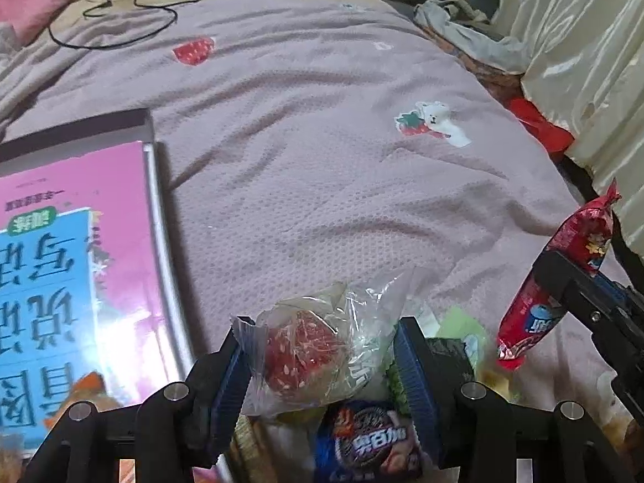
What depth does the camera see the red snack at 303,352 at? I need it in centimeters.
10.4 centimeters
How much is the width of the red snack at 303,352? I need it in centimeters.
2.6 centimeters
